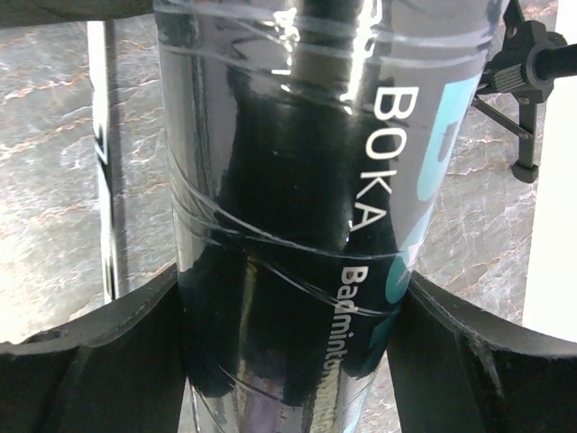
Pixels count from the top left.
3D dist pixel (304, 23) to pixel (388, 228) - 4 cm.
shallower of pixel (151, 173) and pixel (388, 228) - Pixel (388, 228).
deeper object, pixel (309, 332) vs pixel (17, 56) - Pixel (17, 56).
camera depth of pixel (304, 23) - 6 cm.
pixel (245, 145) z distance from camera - 7 cm.
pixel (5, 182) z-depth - 19 cm.
